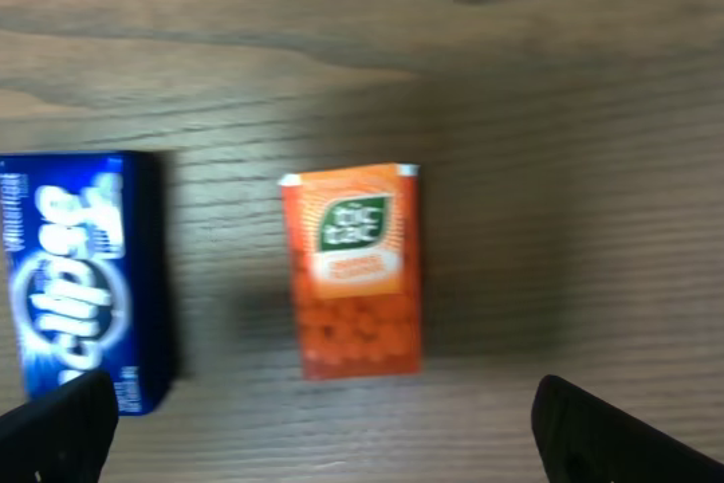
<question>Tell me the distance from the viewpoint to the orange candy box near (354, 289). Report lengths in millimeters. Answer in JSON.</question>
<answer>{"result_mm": 128}</answer>
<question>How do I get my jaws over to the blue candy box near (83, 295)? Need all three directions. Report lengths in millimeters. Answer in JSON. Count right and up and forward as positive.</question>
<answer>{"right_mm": -66, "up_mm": 8, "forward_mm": 26}</answer>
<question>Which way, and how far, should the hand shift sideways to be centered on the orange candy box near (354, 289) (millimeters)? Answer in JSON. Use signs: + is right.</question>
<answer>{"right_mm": 9}</answer>
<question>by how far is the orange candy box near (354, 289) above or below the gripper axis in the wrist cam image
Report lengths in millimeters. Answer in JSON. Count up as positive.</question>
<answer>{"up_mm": 5}</answer>
